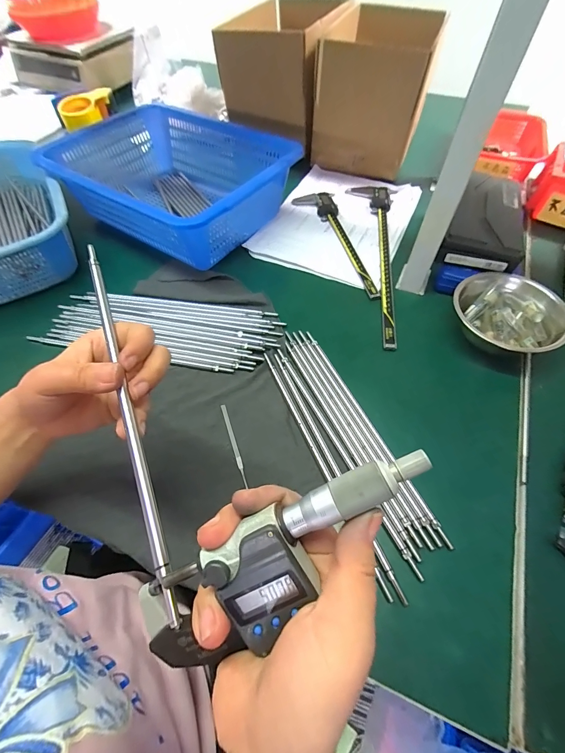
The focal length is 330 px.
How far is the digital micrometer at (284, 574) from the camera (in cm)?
15.2
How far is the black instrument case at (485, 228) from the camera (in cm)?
47.2
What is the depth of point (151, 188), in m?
0.501
